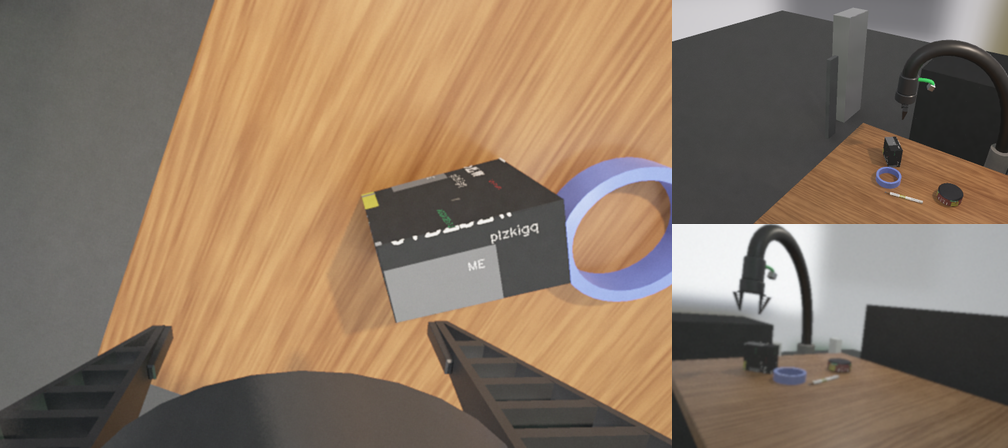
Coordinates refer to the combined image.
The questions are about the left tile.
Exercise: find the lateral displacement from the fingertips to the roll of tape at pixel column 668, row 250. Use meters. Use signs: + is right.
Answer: 0.25
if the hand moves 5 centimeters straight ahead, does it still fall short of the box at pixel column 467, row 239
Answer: yes
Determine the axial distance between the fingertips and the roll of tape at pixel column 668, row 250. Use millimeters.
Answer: 153
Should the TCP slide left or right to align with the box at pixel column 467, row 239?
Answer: right
